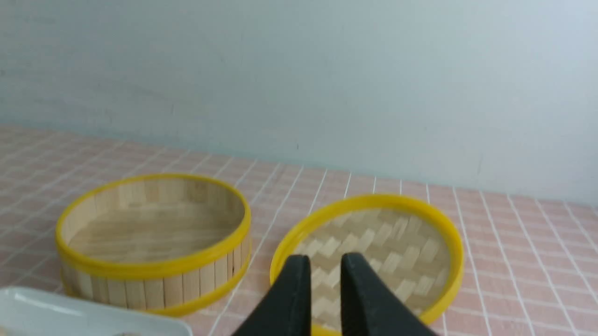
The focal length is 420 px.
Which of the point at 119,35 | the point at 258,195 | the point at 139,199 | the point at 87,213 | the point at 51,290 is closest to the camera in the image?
the point at 51,290

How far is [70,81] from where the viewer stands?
90.1cm

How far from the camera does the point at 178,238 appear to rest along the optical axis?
0.549 m

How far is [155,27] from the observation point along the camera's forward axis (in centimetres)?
80.2

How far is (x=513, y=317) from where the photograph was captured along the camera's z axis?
484 mm

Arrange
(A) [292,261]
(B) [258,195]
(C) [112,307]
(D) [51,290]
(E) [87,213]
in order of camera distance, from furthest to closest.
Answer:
1. (B) [258,195]
2. (E) [87,213]
3. (D) [51,290]
4. (C) [112,307]
5. (A) [292,261]

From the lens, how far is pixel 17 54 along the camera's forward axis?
0.909m

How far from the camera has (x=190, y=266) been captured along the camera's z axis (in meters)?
0.445

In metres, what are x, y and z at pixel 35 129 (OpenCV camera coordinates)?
(-0.629, -0.108, 0.985)

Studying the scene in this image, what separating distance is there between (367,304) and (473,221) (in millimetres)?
648

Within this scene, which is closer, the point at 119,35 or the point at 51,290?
the point at 51,290

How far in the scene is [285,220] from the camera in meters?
0.655

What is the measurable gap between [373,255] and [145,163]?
1.699ft

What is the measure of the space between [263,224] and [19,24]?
2.285 ft

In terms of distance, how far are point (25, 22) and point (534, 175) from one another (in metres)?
1.034

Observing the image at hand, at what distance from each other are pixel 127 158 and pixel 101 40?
9.39 inches

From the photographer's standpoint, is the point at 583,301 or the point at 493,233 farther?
the point at 493,233

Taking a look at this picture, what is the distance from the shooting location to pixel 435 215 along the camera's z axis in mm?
519

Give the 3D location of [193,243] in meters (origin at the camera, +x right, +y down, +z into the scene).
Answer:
(-0.145, 0.086, 0.537)

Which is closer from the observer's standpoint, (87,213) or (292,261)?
(292,261)

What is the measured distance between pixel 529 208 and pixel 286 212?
416 millimetres

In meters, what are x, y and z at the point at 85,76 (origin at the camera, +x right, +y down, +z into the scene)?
(-0.462, -0.207, 0.886)

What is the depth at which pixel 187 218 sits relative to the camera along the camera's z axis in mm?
595
